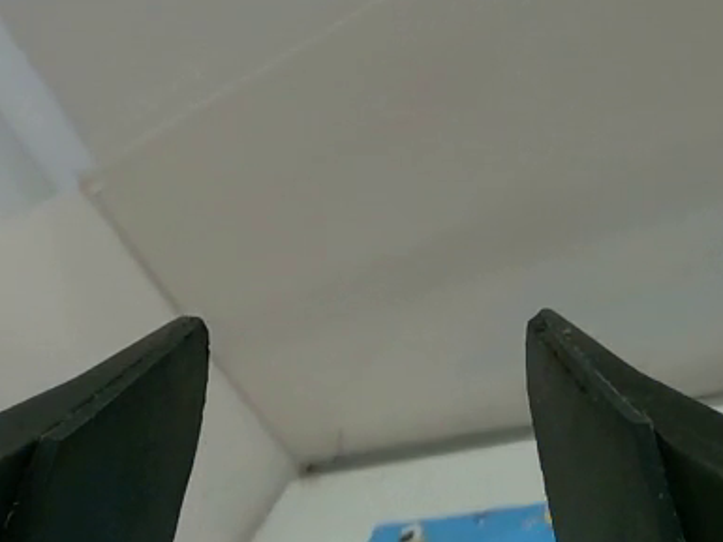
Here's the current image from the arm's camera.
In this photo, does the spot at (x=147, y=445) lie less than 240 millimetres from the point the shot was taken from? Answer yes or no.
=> Yes.
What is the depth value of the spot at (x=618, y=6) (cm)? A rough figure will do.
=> Approx. 67 centimetres.
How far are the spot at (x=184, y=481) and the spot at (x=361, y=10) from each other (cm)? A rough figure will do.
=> Approx. 73 centimetres.
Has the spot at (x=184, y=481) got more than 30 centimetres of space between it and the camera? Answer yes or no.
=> No.
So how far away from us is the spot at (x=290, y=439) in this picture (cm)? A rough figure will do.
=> Approx. 121 centimetres.
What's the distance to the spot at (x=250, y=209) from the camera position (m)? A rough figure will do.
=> Approx. 1.00 metres.
